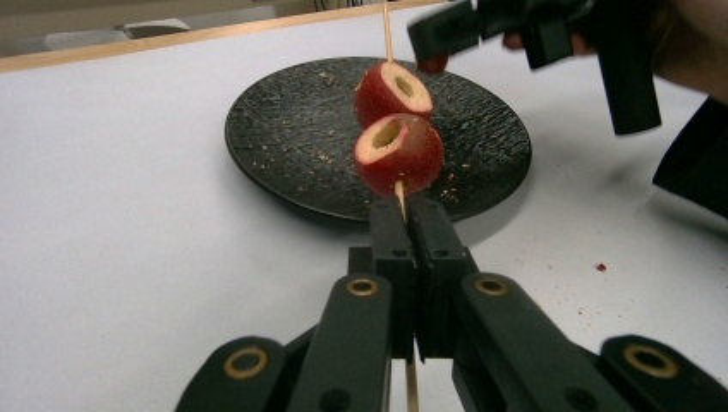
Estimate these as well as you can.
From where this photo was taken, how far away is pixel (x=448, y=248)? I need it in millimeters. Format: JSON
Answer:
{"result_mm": 83}
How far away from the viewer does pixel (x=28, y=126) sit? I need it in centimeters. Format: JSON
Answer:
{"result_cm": 26.4}
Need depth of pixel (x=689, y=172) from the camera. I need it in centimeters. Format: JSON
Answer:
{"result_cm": 22.5}
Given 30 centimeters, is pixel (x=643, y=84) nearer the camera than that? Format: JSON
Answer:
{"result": true}
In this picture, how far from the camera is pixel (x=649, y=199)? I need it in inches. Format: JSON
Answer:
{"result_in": 9.9}
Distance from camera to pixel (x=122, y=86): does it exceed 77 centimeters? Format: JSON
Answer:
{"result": false}
